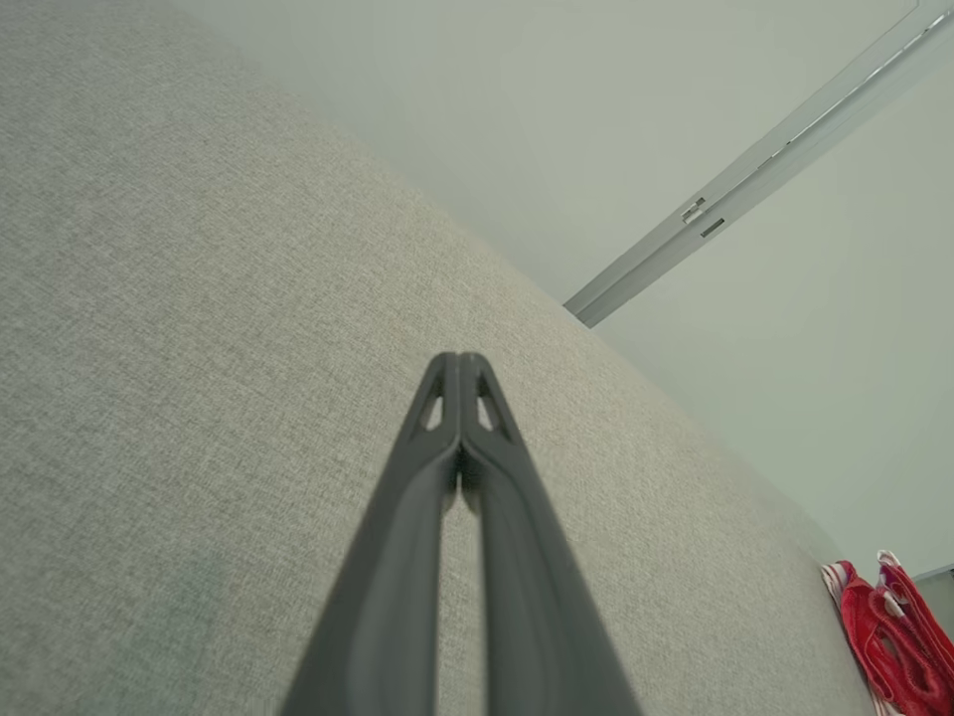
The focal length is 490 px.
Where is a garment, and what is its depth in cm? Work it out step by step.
Position in the image: (906, 646)
Edges: (865, 680), (938, 625)
Apparent size = √((938 - 865)² + (680 - 625)²) = 91 px
Actual size ≈ 7.7 cm
Depth = focal length · actual size / apparent size = 490 · 7.7 / 91 = 41.5 cm
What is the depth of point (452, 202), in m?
0.727
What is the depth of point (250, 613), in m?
0.152
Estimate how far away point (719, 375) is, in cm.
82.8
